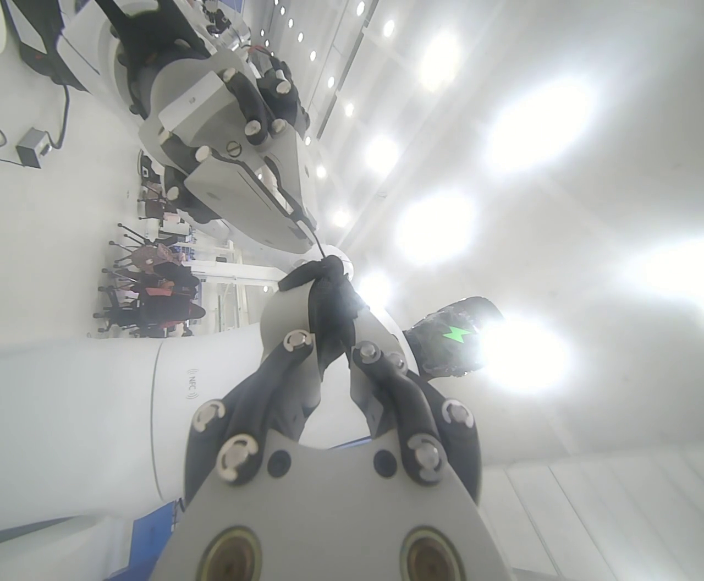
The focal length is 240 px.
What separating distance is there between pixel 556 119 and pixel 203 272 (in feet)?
21.576

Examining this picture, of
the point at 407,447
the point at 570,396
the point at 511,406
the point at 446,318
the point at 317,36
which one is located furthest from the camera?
the point at 317,36

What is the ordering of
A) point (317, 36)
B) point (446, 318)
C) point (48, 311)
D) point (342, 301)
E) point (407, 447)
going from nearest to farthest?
point (407, 447) → point (342, 301) → point (446, 318) → point (48, 311) → point (317, 36)

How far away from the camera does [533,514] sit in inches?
156.30

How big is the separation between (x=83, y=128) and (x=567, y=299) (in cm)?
594.8

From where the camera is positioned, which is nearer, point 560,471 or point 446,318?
point 446,318

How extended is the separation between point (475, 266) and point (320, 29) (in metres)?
5.719

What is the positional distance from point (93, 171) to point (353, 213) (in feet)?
13.551

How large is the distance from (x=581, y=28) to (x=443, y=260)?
10.125 ft

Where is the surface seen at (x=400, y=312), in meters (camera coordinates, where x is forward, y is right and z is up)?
(5.047, 1.271, -0.489)

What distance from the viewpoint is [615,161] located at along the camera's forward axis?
9.327ft

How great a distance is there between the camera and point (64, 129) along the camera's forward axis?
6.517ft

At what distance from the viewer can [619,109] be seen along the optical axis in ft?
9.001

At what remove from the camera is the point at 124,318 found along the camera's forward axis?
318.9 centimetres

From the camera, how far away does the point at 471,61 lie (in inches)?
142.58

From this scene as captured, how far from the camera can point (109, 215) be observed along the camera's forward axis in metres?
3.148

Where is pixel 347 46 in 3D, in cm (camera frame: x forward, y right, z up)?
(491.8, 18.6, 484.7)

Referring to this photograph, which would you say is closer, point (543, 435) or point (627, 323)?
point (627, 323)

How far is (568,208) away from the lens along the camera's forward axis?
3.219 metres

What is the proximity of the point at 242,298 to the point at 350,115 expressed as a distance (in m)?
4.754

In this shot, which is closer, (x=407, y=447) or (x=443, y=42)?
(x=407, y=447)

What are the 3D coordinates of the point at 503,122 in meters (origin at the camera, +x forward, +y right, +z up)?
(3.497, 2.350, 2.365)

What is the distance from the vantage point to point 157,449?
27.6 centimetres
